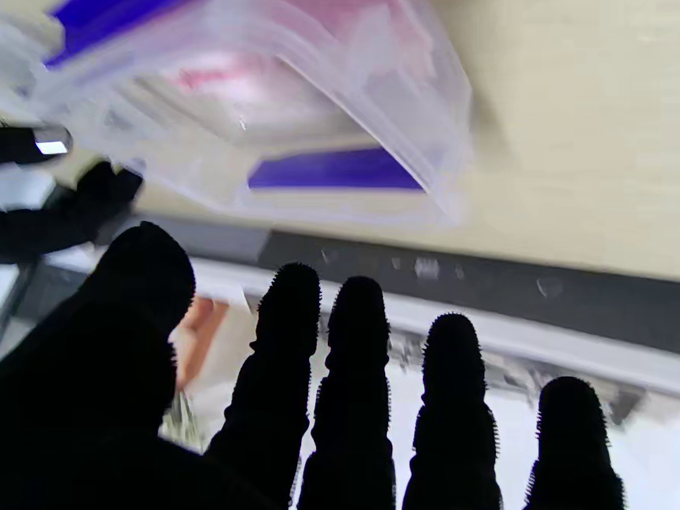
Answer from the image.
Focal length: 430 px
Operator: In this picture, how far from the camera is the point at x=266, y=163?
A: 18.8 centimetres
B: 33.2 centimetres
Robot: B
Operator: Please compute the straight-line distance between the point at x=604, y=222 and the point at x=266, y=163.
A: 24.6 centimetres
B: 49.5 centimetres
C: 12.2 centimetres
Robot: A
Operator: How far is the point at x=542, y=142 from me, looking through this camera?
A: 49.1 centimetres
B: 23.9 centimetres
Robot: B
Operator: What's the camera's distance to the point at x=485, y=242?
A: 24.4 centimetres
B: 13.8 centimetres
C: 43.1 centimetres
Robot: C
Operator: which one is more distant the point at x=27, y=0 or the point at x=619, y=214
A: the point at x=619, y=214
B: the point at x=27, y=0
Robot: A
